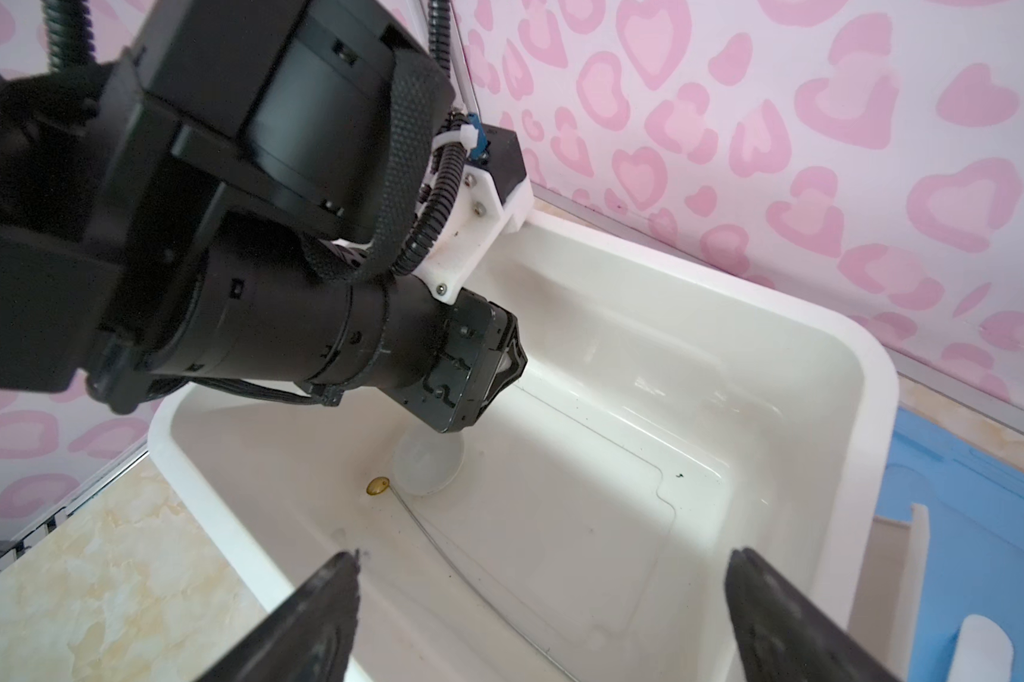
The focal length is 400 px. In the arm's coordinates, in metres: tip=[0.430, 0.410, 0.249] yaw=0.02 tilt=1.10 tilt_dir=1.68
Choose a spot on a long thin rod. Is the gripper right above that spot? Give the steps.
Long thin rod: pixel (461, 574)
Where the gripper would land: (591, 625)
Gap right in the image ≈ -0.099 m
Gap up in the image ≈ 0.033 m
Image right, in the arm's axes = (cos(yaw), sin(yaw)) = (cos(0.02), sin(0.02)) = (1.000, 0.020)
Image up, in the arm's axes = (-sin(yaw), cos(yaw)) = (-0.020, 1.000)
Move = gap right * image right + gap up * image up = -0.099 * (1.000, 0.020) + 0.033 * (-0.020, 1.000) = (-0.100, 0.031) m
New position = tip + move = (0.430, 0.410) + (-0.100, 0.031) = (0.330, 0.441) m
Distance to move = sqrt((-0.100)^2 + 0.031^2) = 0.105 m
Lined up (within 0.02 m)? 0.105 >= 0.02, so no
